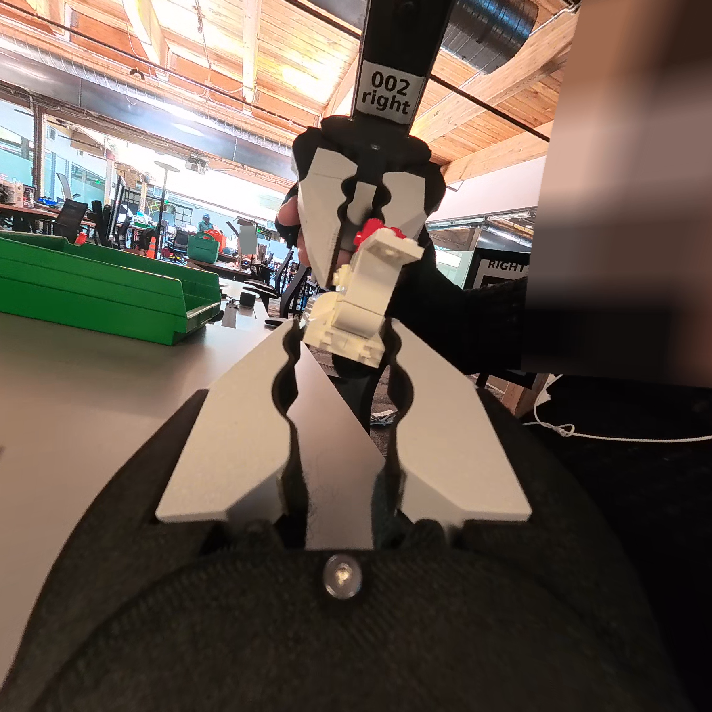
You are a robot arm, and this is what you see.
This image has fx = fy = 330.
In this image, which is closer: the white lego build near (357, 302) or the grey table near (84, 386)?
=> The white lego build
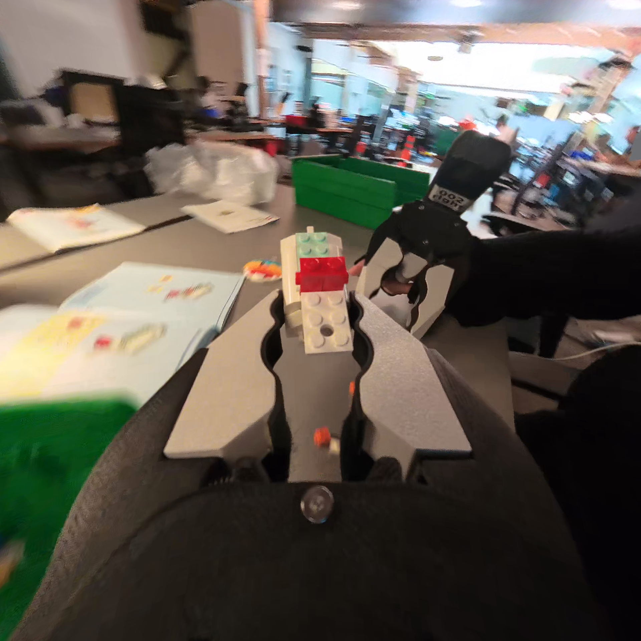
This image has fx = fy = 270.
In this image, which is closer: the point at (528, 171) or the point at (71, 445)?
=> The point at (71, 445)
